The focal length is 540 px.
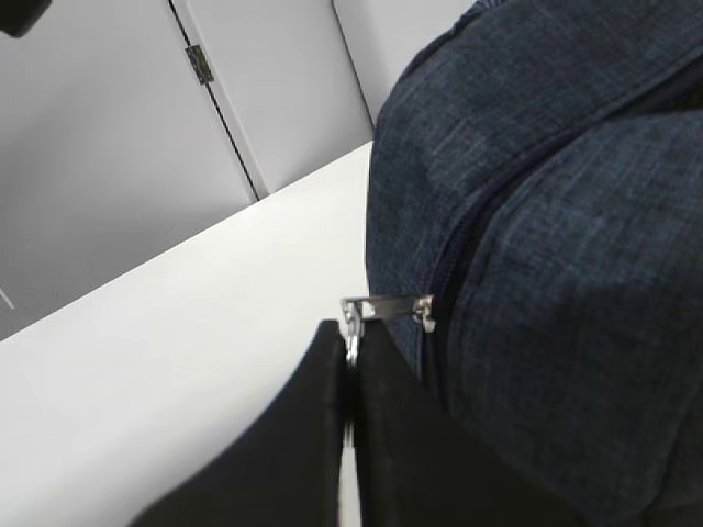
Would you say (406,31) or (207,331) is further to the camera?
(406,31)

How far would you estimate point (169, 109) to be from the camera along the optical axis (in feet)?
2.344

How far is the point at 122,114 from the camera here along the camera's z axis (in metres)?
0.700

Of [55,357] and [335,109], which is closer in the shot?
[55,357]

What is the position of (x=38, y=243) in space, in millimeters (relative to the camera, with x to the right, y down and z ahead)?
(-420, -1, 725)

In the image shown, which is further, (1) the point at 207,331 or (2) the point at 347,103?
(2) the point at 347,103

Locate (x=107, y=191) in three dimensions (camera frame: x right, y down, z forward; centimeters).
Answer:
(-33.1, -7.0, 72.8)

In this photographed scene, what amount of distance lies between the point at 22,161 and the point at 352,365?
0.727 meters

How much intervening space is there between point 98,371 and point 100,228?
294 mm

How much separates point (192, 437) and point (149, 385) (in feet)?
0.319

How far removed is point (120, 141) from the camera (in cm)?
71.1

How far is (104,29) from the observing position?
66.1 centimetres

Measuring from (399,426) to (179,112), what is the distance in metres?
0.714

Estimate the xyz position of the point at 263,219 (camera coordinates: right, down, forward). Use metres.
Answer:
(-0.117, -0.032, 0.694)

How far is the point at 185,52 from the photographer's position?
69.6 centimetres

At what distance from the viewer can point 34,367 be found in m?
0.566

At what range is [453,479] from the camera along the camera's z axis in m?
0.064

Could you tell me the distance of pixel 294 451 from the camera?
0.232 ft

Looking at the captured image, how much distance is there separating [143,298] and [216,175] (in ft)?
0.721

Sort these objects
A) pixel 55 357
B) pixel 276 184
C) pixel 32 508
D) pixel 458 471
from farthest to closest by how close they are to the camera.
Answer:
pixel 276 184 → pixel 55 357 → pixel 32 508 → pixel 458 471

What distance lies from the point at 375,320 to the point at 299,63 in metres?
0.748

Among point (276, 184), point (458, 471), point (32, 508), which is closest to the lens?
point (458, 471)

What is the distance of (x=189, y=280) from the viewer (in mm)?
612
